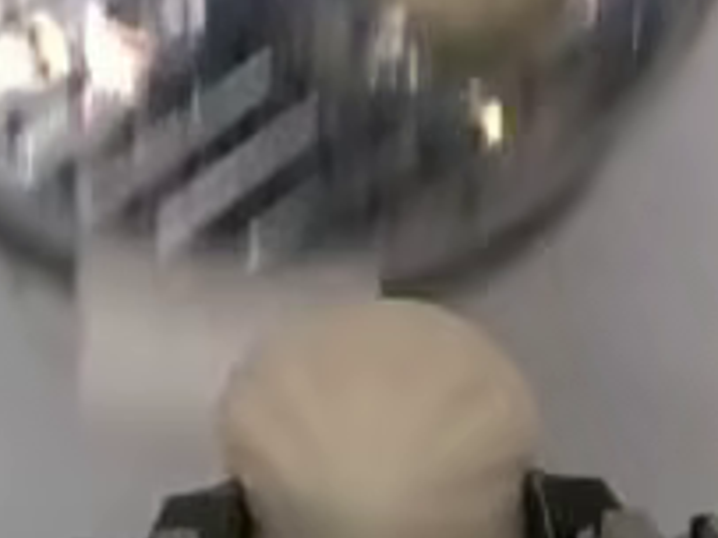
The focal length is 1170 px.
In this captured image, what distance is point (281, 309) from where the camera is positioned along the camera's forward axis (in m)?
0.325

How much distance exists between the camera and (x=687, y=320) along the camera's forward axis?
1.864 ft

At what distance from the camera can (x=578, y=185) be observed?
0.335 metres

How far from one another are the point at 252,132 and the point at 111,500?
0.196 m

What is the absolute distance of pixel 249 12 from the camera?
0.409m

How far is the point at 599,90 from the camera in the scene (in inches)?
13.99

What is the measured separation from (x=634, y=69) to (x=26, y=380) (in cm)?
30.4

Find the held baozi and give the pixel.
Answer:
(380, 430)

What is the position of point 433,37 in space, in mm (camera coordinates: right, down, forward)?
(26, -81, 408)

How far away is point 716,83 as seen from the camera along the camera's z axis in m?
0.606

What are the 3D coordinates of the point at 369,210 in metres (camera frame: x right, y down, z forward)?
(0.003, -0.020, 0.391)

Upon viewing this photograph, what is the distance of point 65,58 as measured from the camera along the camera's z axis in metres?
0.394

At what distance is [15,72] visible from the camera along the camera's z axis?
1.276 ft

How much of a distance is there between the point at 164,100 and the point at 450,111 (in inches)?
3.89

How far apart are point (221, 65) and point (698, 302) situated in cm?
28.6
